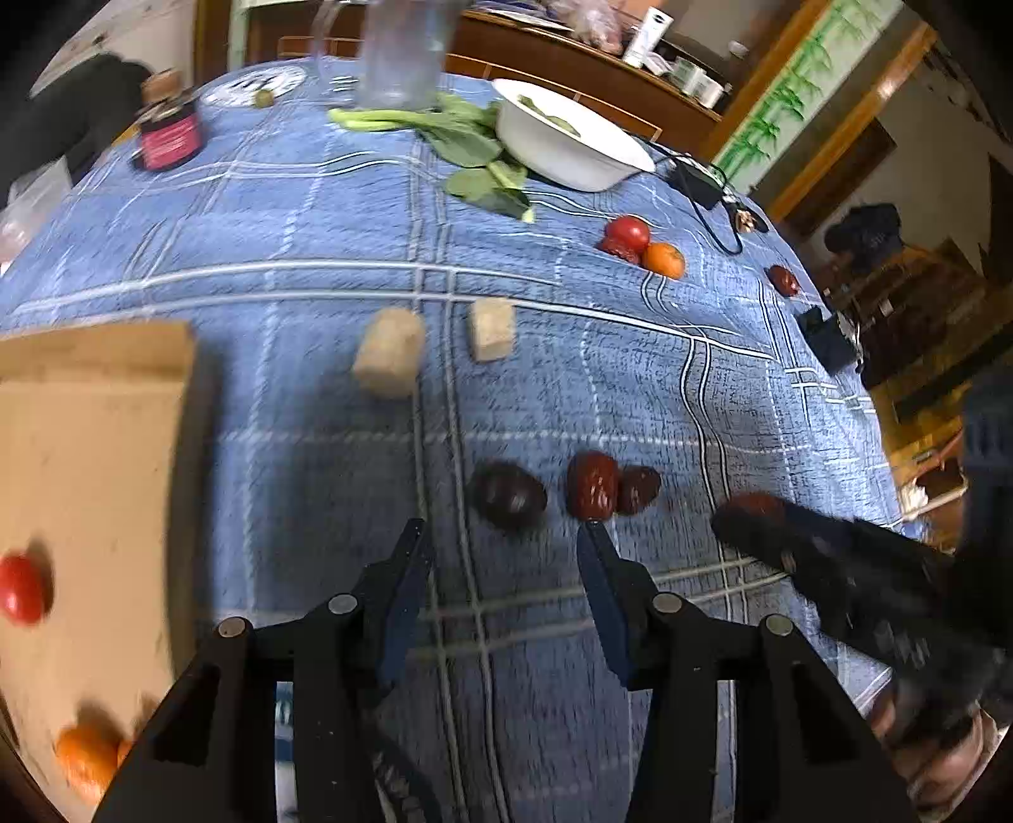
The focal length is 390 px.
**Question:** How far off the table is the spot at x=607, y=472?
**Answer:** Around 0.6 in.

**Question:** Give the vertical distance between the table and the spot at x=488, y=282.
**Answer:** Around 0.7 in.

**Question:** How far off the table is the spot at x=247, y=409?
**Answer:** Around 0.0 in.

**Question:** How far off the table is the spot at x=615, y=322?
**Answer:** Around 0.7 in.

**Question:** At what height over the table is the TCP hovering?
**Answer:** Around 0.7 in.

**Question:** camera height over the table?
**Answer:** Around 5.7 in.

